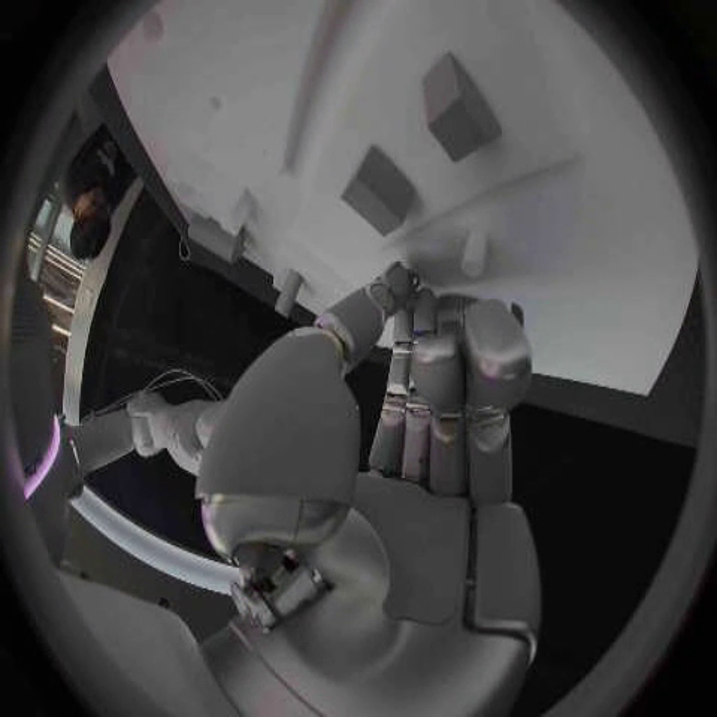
**Question:** Estimate the camera's range to the surface at (306, 177). Roughly is fine.
**Answer:** From where the picture was taken, the surface at (306, 177) is about 9 centimeters away.

**Question:** distance from the surface at (417, 206) to the surface at (315, 250)? Roughly is fine.
**Answer:** The vector from the surface at (417, 206) to the surface at (315, 250) has a length of 11 centimeters.

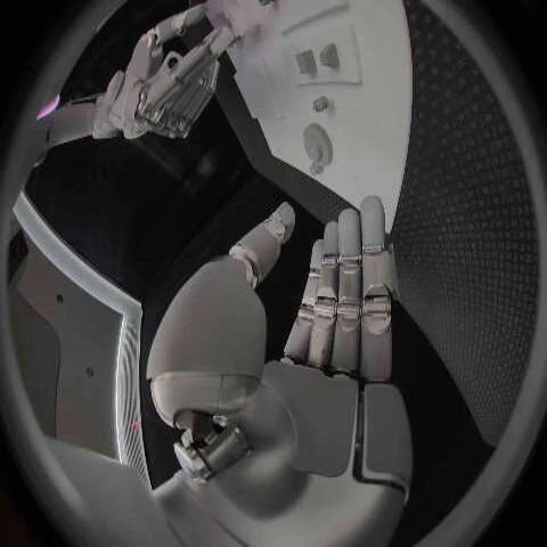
**Question:** Estimate the camera's range to the surface at (362, 127). Roughly is fine.
**Answer:** From where the picture was taken, the surface at (362, 127) is about 13 centimeters away.

**Question:** distance from the surface at (319, 143) to the surface at (362, 127)? Roughly is fine.
**Answer:** The vector from the surface at (319, 143) to the surface at (362, 127) has a length of 8 centimeters.

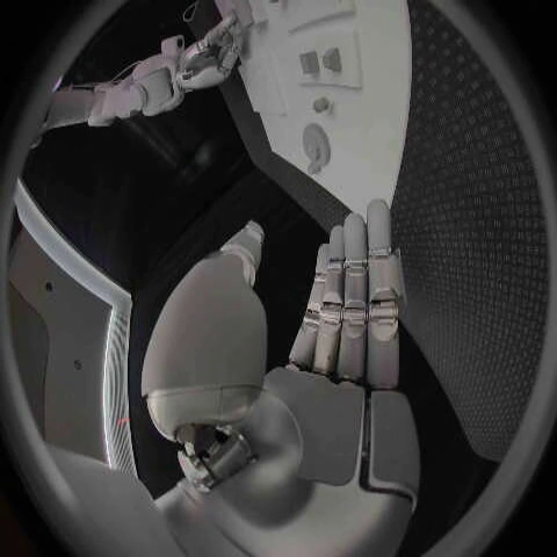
**Question:** Estimate the camera's range to the surface at (349, 152). Roughly is fine.
**Answer:** From where the picture was taken, the surface at (349, 152) is about 18 centimeters away.

**Question:** distance from the surface at (422, 243) to the surface at (361, 115)? Roughly is fine.
**Answer:** The vector from the surface at (422, 243) to the surface at (361, 115) has a length of 14 centimeters.

